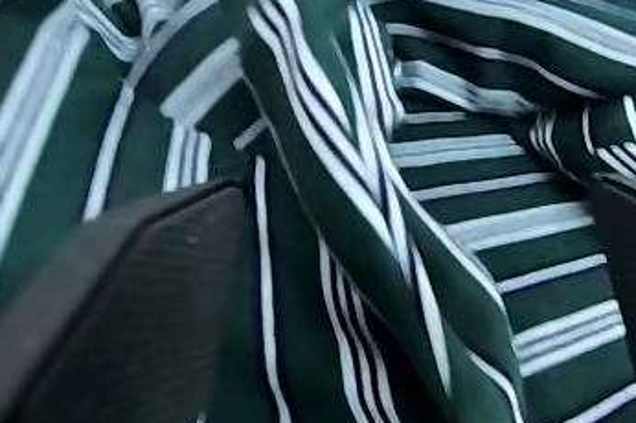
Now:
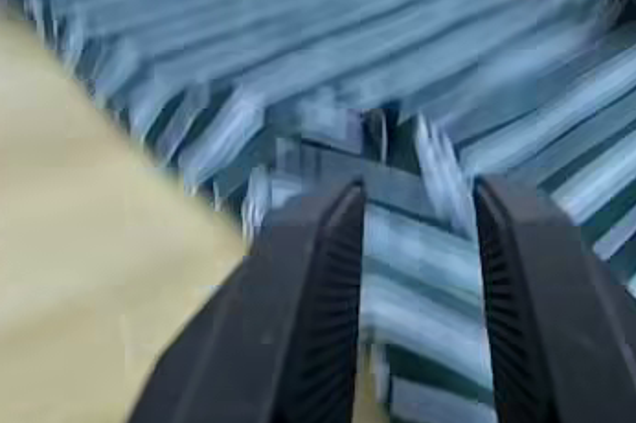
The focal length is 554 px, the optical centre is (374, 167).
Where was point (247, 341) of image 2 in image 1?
on the gripper
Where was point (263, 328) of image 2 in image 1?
on the gripper
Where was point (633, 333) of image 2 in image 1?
on the gripper
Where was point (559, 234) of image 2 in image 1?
on the gripper
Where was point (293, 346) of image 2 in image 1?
on the gripper
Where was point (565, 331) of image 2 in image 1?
on the gripper
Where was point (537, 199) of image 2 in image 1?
on the gripper
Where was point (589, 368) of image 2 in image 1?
on the gripper
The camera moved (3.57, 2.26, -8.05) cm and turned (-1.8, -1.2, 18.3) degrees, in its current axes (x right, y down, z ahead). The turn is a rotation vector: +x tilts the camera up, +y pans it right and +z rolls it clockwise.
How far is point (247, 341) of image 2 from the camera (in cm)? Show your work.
Match in image 1: it moves with the camera, so can't triangulate
Depth by eye ≈ 5.9 cm
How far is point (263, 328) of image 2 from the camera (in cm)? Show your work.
Match in image 1: it moves with the camera, so can't triangulate
Depth by eye ≈ 6.0 cm
